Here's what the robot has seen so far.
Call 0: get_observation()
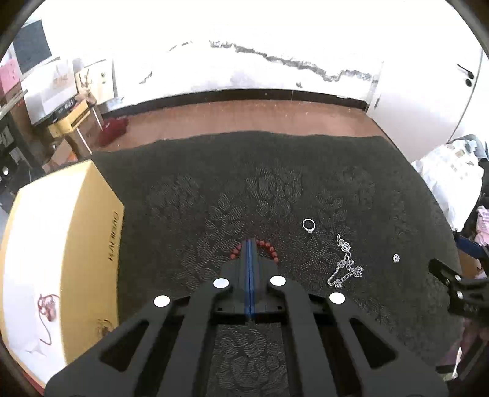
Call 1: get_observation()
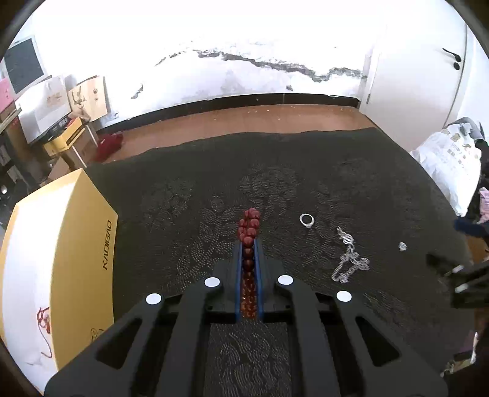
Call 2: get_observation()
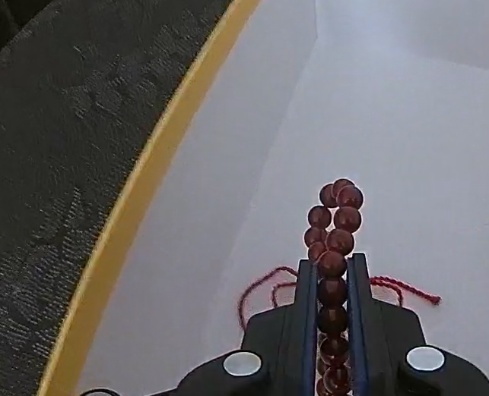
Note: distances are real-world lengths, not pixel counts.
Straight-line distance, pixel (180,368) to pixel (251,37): 15.0 centimeters.
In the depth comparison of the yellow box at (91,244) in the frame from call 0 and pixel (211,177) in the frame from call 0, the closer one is the yellow box at (91,244) in the frame from call 0.
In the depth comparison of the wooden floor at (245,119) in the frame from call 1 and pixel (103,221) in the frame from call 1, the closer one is pixel (103,221) in the frame from call 1.
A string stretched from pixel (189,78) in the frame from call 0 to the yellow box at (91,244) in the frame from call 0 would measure 141.1 centimeters.
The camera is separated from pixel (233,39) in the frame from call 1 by 96.9 centimeters.
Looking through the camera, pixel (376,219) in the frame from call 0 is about 25.9 centimeters away.
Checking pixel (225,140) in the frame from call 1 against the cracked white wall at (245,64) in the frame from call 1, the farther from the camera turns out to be the cracked white wall at (245,64) in the frame from call 1.
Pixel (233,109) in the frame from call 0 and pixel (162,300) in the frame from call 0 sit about 140.7 centimeters from each other.
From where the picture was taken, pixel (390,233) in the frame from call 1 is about 22.1 centimeters away.
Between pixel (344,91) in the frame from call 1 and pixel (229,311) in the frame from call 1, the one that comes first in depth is pixel (229,311) in the frame from call 1.
